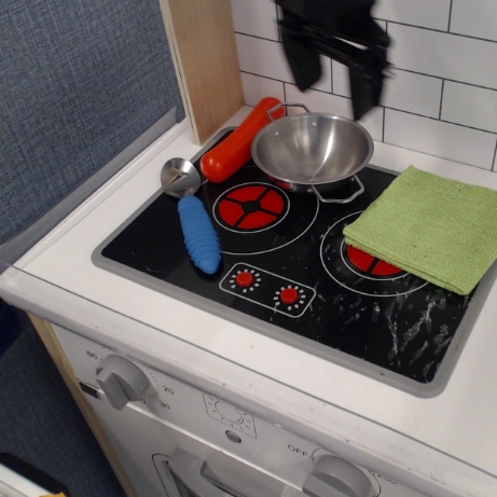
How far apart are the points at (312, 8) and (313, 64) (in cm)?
6.9
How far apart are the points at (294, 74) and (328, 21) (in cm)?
7.3
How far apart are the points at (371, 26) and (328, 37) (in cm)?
3.9
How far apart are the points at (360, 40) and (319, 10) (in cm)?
3.3
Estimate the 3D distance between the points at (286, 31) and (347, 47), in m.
0.048
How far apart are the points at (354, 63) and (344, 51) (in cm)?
1.9
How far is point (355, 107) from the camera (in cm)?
45.6
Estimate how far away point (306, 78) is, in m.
0.494
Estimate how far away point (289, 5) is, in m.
0.447
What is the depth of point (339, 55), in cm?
44.6
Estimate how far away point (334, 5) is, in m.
0.413
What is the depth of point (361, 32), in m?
0.422
